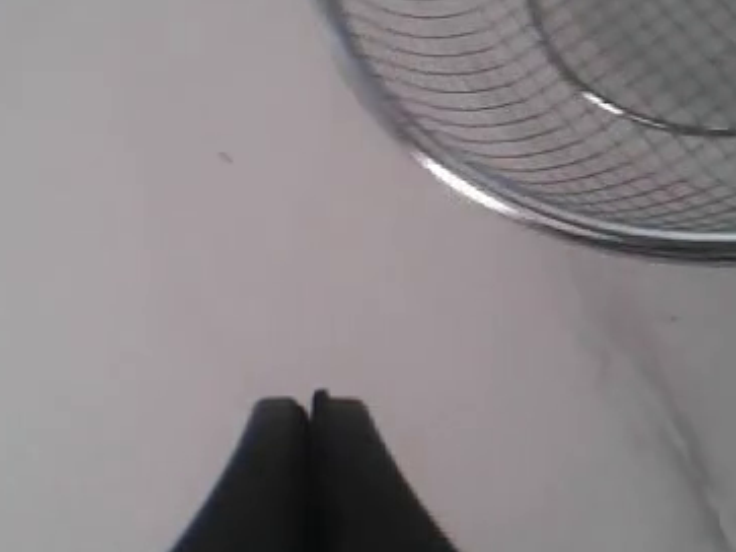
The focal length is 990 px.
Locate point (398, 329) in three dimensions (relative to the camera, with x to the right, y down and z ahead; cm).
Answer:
(0.8, 1.5, 27.9)

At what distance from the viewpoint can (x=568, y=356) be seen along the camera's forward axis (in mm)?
266

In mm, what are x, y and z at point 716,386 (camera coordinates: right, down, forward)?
(85, 27, 256)

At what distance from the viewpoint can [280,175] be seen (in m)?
0.301

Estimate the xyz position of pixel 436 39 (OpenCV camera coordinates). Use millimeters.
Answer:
(21, -72, 301)

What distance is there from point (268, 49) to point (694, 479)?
0.175 m

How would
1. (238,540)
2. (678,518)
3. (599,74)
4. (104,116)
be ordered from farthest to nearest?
(104,116)
(599,74)
(678,518)
(238,540)

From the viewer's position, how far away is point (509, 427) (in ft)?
0.867

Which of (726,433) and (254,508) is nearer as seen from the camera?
(254,508)

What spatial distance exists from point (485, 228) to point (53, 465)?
142mm

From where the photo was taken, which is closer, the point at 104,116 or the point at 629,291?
the point at 629,291

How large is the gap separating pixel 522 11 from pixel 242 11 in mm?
91

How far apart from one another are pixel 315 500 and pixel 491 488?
175 mm

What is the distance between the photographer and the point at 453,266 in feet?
0.919

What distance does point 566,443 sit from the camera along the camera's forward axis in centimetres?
26.0

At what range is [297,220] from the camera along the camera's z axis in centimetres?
29.6

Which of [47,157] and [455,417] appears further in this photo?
[47,157]

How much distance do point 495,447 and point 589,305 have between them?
0.044m

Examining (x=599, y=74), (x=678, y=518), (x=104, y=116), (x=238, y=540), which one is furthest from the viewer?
(x=104, y=116)

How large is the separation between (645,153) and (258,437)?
7.83 inches

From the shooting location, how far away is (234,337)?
0.949 feet

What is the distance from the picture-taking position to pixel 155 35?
328 mm

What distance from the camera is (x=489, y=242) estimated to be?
0.280 meters
